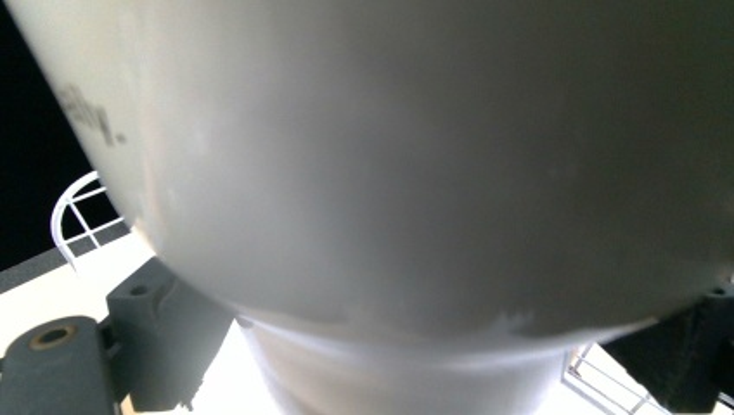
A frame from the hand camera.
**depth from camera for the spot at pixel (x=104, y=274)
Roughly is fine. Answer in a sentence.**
Seen from the camera, the spot at pixel (x=104, y=274) lies at a depth of 503 millimeters.

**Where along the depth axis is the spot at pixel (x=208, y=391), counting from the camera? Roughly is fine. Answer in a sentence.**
Measured from the camera, the spot at pixel (x=208, y=391) is 370 millimeters away.

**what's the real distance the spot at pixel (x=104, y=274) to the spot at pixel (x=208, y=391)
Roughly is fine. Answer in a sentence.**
The distance separating the spot at pixel (x=104, y=274) and the spot at pixel (x=208, y=391) is roughly 255 millimeters.

